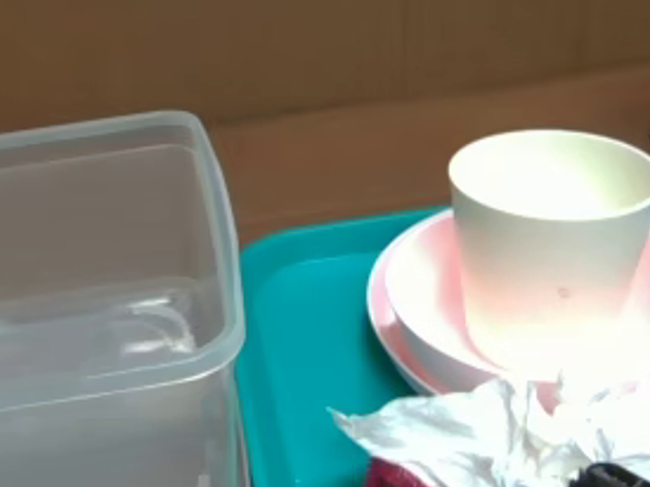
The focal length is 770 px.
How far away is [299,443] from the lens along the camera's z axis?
32.3 centimetres

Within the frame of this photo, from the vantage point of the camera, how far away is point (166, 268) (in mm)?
401

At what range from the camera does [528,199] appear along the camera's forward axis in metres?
0.333

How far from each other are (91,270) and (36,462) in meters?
0.181

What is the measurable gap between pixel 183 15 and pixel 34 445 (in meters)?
0.421

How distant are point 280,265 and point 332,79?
0.794ft

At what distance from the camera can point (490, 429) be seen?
0.872ft

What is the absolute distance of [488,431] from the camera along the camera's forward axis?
0.871 feet

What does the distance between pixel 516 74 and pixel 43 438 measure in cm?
53.2

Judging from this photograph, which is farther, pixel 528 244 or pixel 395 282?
pixel 395 282

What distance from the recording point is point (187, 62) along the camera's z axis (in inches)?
23.21

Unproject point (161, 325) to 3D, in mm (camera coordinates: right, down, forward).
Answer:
(-84, 42, 387)

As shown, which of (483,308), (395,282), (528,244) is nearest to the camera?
(528,244)

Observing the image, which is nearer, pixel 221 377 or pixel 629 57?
pixel 221 377

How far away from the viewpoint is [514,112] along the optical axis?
1.981 feet

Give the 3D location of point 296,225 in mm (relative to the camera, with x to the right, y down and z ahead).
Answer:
(-19, -11, 476)

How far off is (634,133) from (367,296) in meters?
0.281

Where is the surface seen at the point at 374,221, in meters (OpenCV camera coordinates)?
(0.026, -0.013, 0.442)

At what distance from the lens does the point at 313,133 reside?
59.0 cm

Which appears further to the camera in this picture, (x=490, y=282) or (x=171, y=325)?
(x=171, y=325)

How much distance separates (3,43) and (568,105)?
43.1 cm

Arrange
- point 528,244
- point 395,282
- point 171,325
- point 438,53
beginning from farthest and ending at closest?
point 438,53 → point 171,325 → point 395,282 → point 528,244

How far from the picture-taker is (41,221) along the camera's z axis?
371mm
